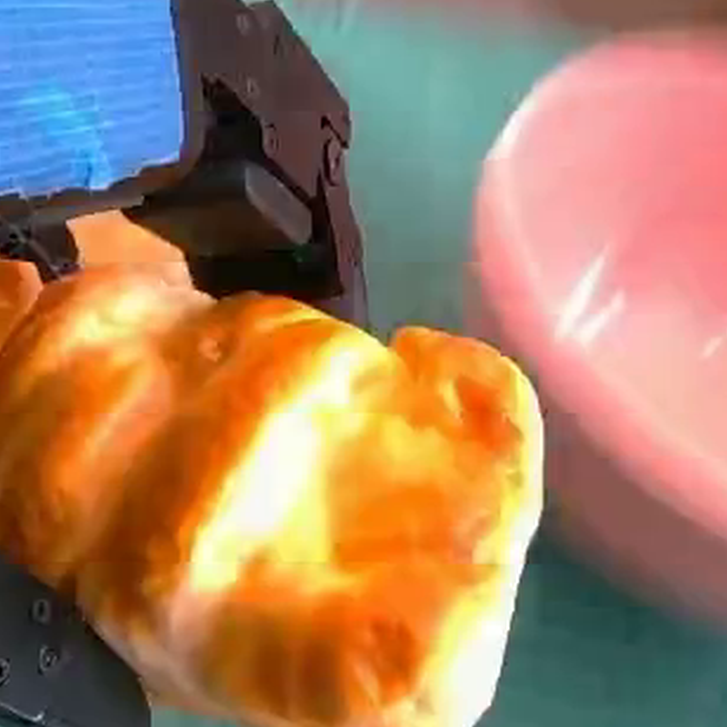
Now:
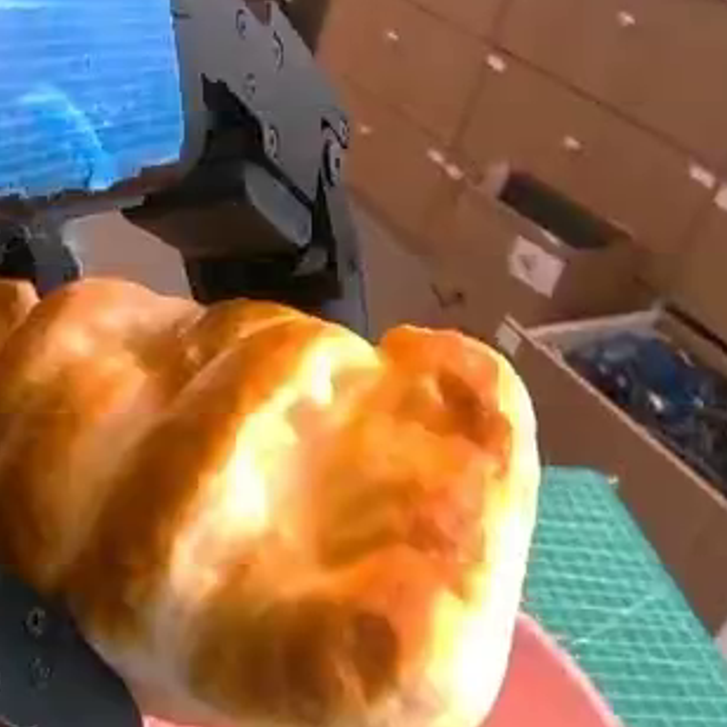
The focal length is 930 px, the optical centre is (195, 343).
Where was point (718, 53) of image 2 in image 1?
out of view
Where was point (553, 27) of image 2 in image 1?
out of view
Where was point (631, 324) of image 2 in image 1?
out of view
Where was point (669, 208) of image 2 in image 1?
out of view
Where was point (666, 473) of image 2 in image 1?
out of view
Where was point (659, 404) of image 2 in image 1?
out of view
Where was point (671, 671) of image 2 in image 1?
out of view
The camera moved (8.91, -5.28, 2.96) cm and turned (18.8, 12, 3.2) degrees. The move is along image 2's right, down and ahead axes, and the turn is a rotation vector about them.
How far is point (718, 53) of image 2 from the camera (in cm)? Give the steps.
In image 1: out of view, so can't triangulate
Estimated depth ≈ 169.2 cm
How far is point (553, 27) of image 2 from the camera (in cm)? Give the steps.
In image 1: out of view, so can't triangulate
Estimated depth ≈ 200.5 cm
